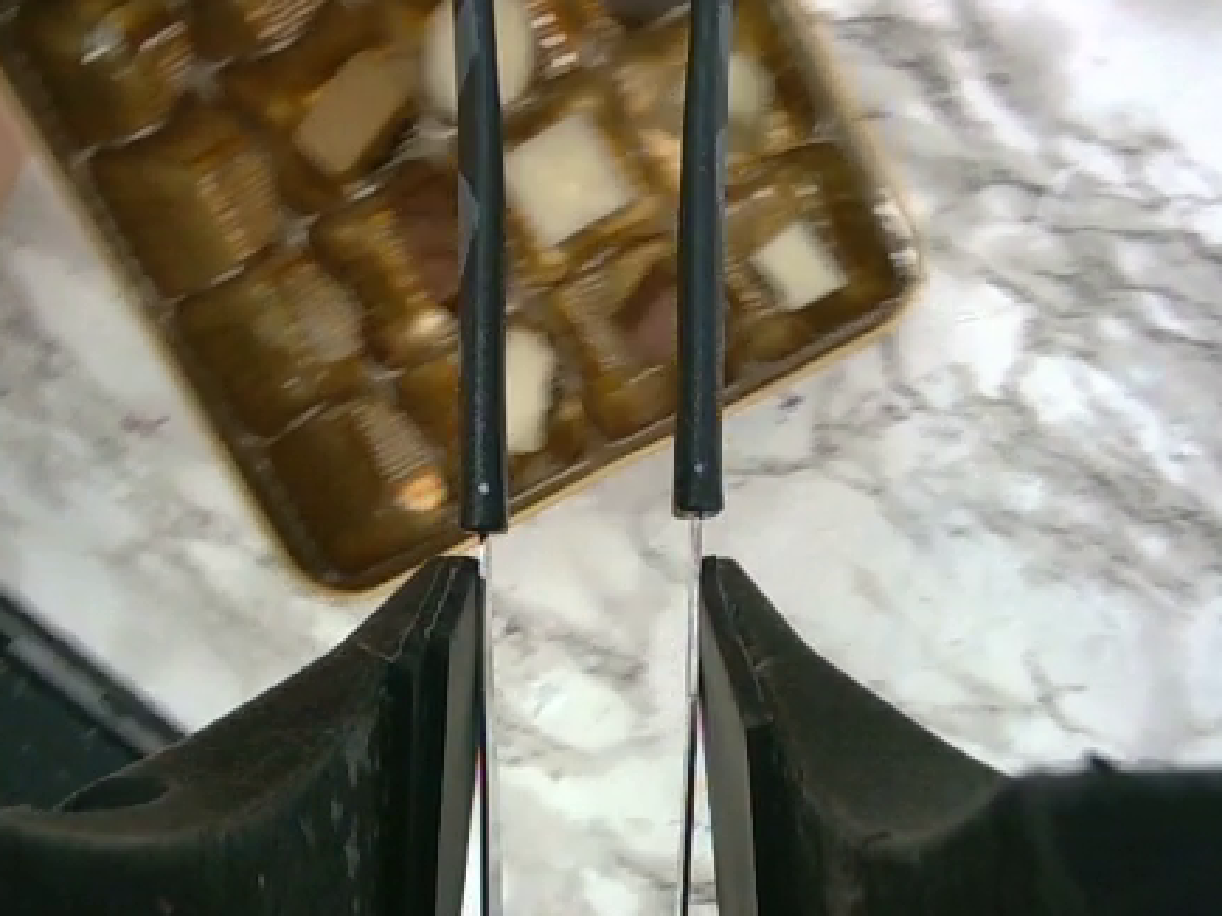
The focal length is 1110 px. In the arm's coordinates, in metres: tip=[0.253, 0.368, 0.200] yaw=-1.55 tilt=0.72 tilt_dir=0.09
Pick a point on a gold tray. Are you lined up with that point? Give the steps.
Gold tray: pixel (167, 37)
Spot straight below the gripper: (651, 442)
Gap right in the picture ≈ -0.135 m
Gap up in the picture ≈ 0.110 m
Picture right, in the arm's axes = (cos(yaw), sin(yaw)) = (cos(-1.55), sin(-1.55)) = (0.021, -1.000)
Picture up, in the arm's axes = (-sin(yaw), cos(yaw)) = (1.000, 0.021)
Move = gap right × picture right + gap up × picture up = -0.135 × (0.021, -1.000) + 0.110 × (1.000, 0.021) = (0.107, 0.137) m
New position = tip + move = (0.253, 0.368) + (0.107, 0.137) = (0.360, 0.505) m
Length of the move = √(0.107² + 0.137²) = 0.174 m
Lined up (within 0.02 m)? 0.174 ≥ 0.02, so no
